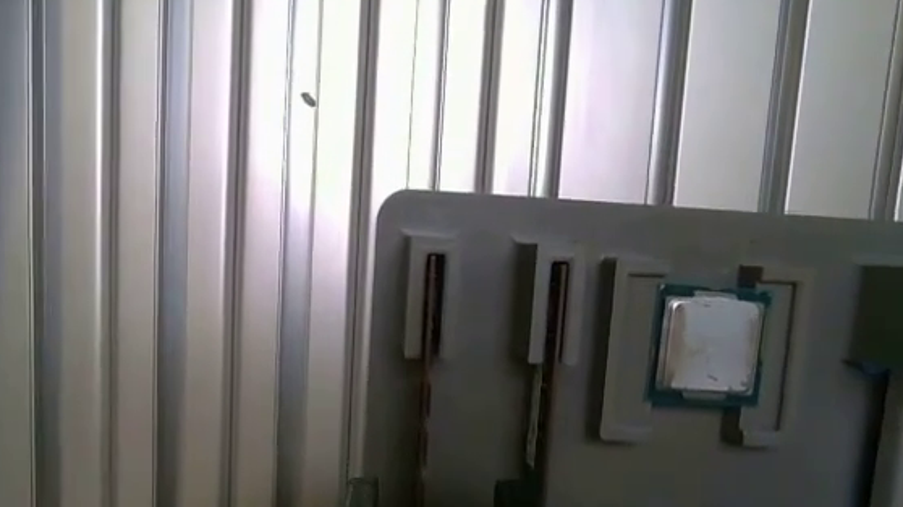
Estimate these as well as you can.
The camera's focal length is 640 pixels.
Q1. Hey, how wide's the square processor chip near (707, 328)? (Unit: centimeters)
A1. 3.3 cm

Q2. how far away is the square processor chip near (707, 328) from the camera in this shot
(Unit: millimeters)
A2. 196 mm

